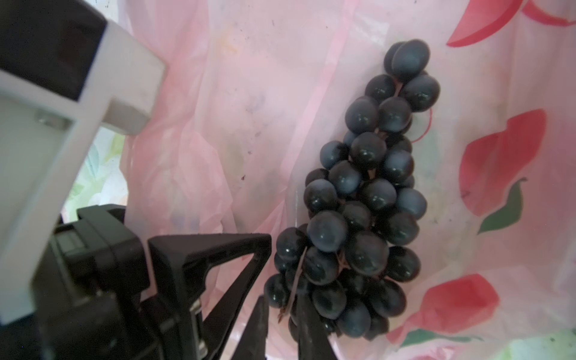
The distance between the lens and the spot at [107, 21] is 7cm.
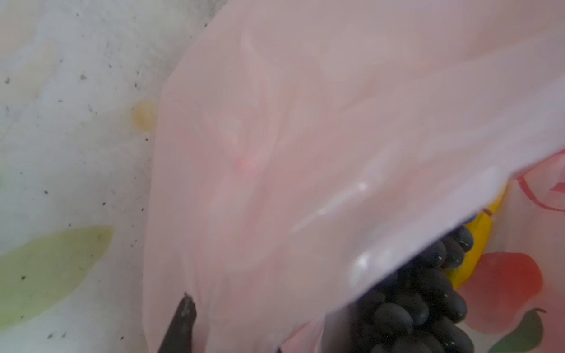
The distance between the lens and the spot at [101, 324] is 12cm.
